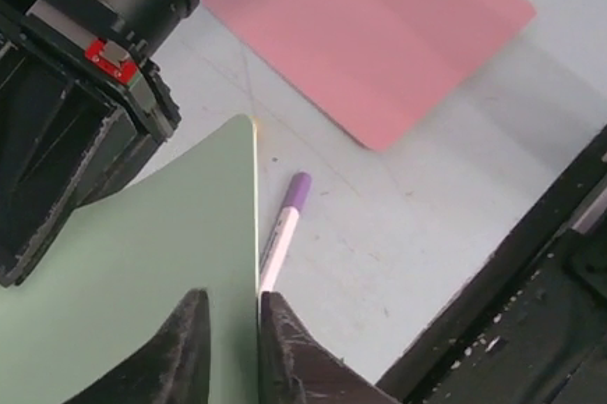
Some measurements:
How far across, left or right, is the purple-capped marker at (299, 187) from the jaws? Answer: Looks like 0.045 m right.
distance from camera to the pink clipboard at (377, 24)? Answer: Roughly 0.499 m.
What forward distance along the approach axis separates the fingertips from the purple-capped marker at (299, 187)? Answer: Looks like 0.214 m.
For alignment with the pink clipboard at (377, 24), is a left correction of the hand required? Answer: Nope
